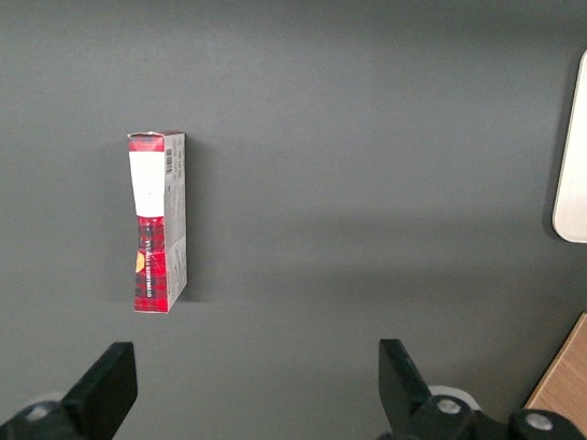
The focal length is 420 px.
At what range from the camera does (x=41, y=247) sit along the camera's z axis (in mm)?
552

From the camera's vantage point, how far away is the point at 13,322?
1.888 ft

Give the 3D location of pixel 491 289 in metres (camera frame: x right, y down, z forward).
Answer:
(0.274, 0.097, 0.583)

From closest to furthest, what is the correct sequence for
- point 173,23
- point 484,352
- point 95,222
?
1. point 173,23
2. point 95,222
3. point 484,352

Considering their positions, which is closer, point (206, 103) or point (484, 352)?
point (206, 103)

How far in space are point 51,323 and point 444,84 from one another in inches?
24.31

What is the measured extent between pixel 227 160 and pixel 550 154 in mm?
420

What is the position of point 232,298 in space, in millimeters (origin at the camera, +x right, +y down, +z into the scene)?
(-84, 108, 578)

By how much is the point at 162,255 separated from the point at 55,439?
388 mm

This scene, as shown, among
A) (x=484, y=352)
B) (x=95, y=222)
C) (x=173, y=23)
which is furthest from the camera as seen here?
(x=484, y=352)

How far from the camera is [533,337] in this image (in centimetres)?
60.2

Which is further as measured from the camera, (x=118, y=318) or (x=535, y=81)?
(x=118, y=318)

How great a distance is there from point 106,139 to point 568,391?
2.275ft

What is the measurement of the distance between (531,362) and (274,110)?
51.1 centimetres

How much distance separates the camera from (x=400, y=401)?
113 millimetres

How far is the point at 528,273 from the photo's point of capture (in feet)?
1.90

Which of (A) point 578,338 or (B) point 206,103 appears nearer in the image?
(B) point 206,103

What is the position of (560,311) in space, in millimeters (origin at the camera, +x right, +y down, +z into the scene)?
(375, 128, 594)

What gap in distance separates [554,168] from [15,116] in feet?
2.28

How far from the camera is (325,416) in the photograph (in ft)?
2.05

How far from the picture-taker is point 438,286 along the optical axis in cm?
58.0

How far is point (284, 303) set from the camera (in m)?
0.58

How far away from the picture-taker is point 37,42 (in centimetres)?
49.3
